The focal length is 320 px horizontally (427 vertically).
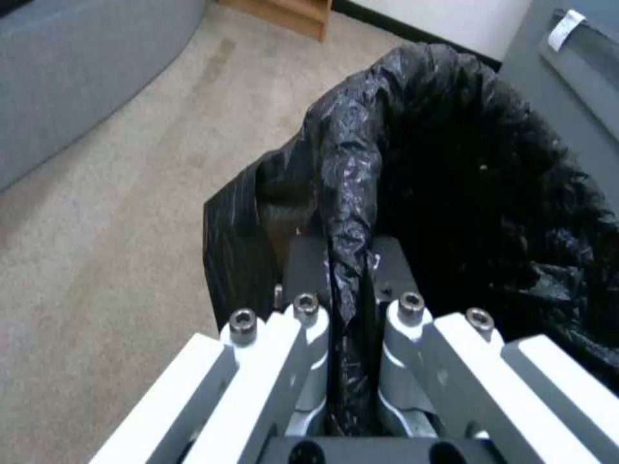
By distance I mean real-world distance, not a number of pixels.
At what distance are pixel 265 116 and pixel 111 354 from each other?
55.0cm

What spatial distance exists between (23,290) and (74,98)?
0.939ft

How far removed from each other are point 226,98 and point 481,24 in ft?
3.961

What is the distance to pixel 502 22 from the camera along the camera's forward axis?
4.495ft

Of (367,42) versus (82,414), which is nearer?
(82,414)

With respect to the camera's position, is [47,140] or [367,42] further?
[367,42]

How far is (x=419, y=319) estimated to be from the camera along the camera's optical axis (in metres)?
0.074

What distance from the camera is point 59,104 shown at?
0.553m

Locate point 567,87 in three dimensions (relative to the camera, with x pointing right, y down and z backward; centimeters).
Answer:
(83.2, -35.2, -100.7)

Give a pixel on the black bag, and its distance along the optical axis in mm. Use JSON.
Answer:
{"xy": [348, 194], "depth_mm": 99}

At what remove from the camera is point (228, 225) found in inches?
5.65

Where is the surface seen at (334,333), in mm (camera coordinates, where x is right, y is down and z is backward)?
(7, 21, -88)

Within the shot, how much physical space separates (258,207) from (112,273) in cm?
45.6

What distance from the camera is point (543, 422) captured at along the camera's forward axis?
50 millimetres

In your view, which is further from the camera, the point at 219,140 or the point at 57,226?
the point at 219,140

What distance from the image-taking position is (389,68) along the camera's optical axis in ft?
0.455

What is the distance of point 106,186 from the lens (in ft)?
1.874

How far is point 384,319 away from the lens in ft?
0.265
